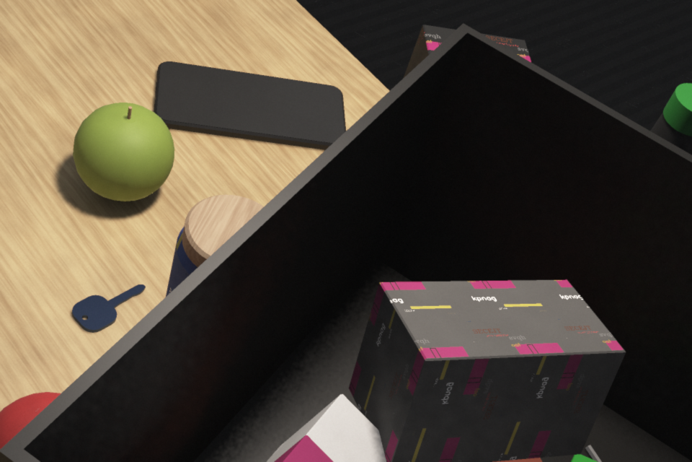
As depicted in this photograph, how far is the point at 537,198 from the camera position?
73.3 cm

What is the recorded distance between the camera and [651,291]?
725 mm

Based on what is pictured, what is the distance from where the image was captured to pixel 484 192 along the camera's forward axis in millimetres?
754

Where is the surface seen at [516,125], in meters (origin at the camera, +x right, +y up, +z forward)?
(0.108, 0.067, 0.710)

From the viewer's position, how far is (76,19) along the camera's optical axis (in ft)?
3.12

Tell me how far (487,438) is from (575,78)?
1.87m

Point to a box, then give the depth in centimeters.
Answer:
[483, 369], 56.7 centimeters

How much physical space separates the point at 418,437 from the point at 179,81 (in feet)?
1.46

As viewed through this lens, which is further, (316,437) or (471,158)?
(471,158)

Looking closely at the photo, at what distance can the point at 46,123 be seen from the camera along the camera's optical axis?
861mm

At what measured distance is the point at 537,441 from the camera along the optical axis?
615mm

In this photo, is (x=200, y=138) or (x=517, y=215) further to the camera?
(x=200, y=138)

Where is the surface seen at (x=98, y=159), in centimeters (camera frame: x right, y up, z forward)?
(-17.3, 5.0, 78.0)

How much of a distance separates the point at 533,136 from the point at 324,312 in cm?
19.5

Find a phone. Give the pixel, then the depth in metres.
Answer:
[249, 105], 0.919 metres

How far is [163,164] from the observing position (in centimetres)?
79.8

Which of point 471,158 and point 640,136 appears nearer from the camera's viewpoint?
point 640,136

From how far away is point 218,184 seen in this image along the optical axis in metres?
0.86

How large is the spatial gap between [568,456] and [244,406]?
0.23 metres
